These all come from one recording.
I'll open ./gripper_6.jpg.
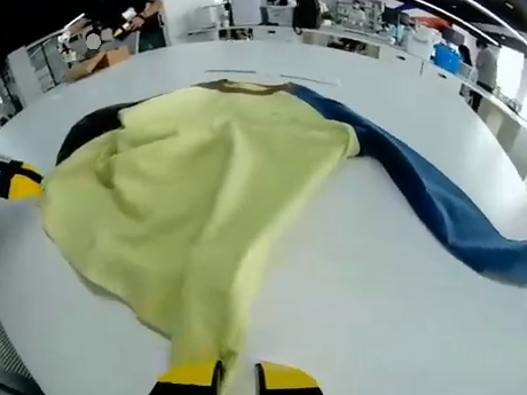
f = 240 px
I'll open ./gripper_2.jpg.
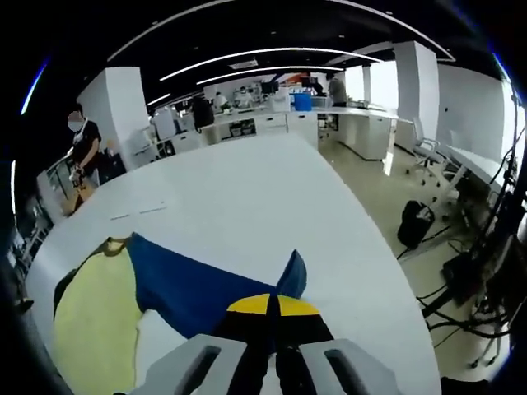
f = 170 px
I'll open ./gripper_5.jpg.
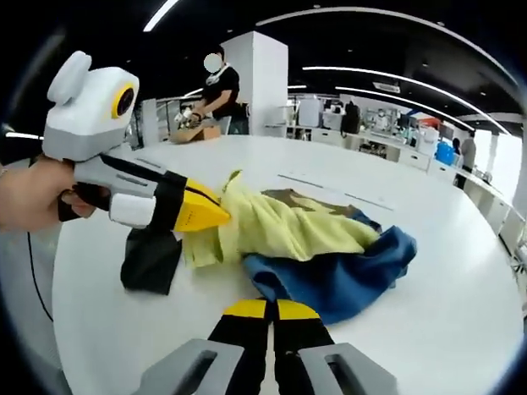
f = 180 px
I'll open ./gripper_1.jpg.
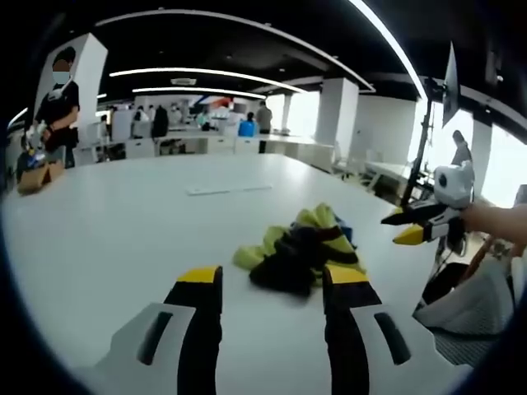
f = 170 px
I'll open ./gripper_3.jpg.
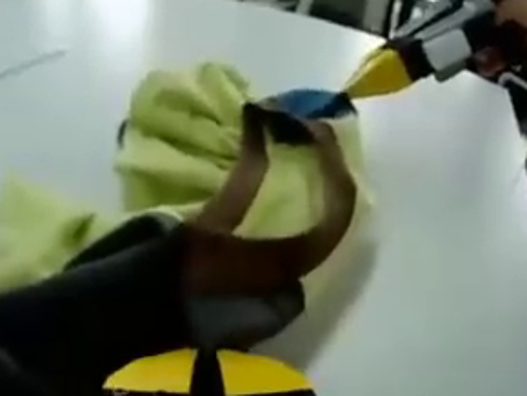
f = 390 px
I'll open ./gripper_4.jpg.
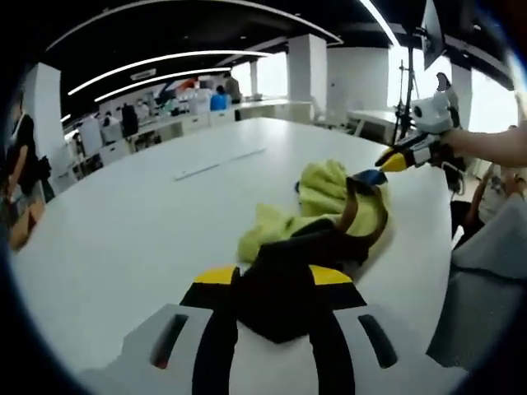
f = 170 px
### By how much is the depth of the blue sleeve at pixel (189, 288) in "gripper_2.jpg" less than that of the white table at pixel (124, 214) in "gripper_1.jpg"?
0.121 metres.

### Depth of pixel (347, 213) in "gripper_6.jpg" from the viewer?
0.179 metres.

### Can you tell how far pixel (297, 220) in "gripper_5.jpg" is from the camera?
0.176 metres.

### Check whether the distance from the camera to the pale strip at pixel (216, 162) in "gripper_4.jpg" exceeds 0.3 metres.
Yes.

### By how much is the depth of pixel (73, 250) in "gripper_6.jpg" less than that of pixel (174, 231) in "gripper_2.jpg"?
0.173 metres.

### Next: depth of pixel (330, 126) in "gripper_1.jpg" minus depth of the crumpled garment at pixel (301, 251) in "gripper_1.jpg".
3.609 metres.

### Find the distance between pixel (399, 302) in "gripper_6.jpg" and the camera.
0.126 metres.

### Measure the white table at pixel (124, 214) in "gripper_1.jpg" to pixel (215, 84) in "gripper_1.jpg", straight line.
6.420 metres.

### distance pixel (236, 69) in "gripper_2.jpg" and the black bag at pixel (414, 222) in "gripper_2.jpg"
6.377 metres.

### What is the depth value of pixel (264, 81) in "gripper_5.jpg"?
2.588 metres.

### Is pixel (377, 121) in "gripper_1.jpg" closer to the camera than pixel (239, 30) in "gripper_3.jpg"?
No.

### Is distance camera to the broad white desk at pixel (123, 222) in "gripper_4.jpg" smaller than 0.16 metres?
No.

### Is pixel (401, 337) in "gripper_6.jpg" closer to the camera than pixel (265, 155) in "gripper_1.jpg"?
Yes.

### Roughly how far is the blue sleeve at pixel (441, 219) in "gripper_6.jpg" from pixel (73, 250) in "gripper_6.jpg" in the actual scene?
0.317 metres.

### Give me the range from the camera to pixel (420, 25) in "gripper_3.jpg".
0.262 metres.

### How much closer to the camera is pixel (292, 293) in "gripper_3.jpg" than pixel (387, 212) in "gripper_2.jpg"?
1.240 metres.

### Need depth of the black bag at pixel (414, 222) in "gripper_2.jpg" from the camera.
0.935 metres.

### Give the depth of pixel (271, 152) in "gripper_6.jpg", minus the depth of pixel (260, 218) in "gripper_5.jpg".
0.051 metres.

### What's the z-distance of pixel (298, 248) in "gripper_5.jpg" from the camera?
0.163 metres.

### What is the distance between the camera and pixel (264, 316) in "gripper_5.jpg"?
0.077 metres.

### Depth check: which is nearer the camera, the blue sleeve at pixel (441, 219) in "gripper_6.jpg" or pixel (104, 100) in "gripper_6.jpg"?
The blue sleeve at pixel (441, 219) in "gripper_6.jpg".

